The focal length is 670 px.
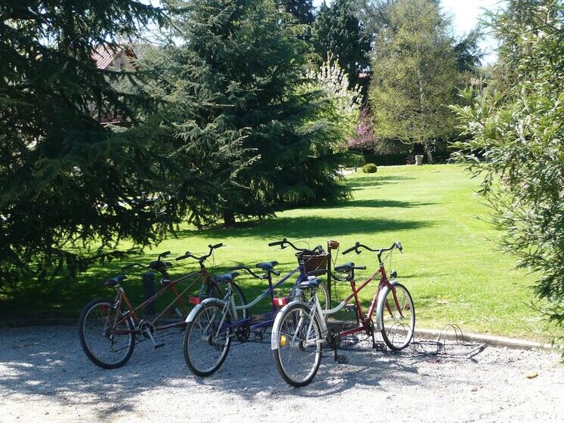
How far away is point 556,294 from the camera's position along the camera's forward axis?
5.16m

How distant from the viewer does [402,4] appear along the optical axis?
212 feet

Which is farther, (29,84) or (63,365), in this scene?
(29,84)

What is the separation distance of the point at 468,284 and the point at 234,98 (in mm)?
12500

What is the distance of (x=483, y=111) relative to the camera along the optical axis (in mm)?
5516

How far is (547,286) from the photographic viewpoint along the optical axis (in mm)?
5236

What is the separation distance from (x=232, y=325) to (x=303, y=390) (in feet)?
3.50

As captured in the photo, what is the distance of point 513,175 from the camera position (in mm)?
5374

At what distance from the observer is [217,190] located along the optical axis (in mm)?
9880

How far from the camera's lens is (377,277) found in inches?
324

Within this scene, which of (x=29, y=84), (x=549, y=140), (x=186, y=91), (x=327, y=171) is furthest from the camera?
(x=327, y=171)

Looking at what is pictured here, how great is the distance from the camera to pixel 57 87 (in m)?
8.61

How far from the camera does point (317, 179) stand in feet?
89.0

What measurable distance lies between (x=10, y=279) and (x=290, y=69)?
1462cm

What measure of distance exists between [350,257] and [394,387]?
808cm

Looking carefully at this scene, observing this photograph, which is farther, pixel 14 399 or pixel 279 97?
pixel 279 97

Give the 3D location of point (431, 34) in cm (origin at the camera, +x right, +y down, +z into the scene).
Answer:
(1373, -1626, 6198)

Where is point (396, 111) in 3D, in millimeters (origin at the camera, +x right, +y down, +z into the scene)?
(10338, -9074, 61158)

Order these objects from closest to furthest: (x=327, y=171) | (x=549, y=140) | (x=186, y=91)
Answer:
(x=549, y=140) < (x=186, y=91) < (x=327, y=171)

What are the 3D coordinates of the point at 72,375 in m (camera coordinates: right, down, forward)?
(-2.07, 1.62, 6.63)

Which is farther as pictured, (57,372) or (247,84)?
(247,84)

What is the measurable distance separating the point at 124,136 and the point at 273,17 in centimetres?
1482

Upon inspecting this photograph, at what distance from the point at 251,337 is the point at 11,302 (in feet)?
15.6
